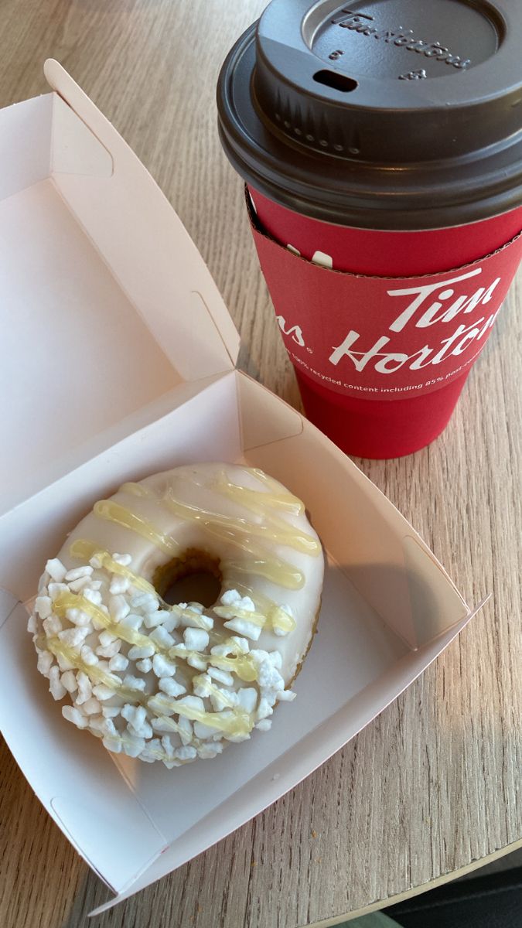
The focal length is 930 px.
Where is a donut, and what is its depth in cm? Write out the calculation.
Location: (179, 644)
Edge pixels: (90, 730), (280, 486)
Size in the image = sqrt((280 - 90)**2 + (730 - 486)**2) = 309 px
True size ~ 8.8 cm
Distance from the camera = focal length * true size / size in the image = 930 * 8.8 / 309 = 26.5 cm
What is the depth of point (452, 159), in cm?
21.8
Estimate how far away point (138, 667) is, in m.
0.258
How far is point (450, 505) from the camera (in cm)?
30.9
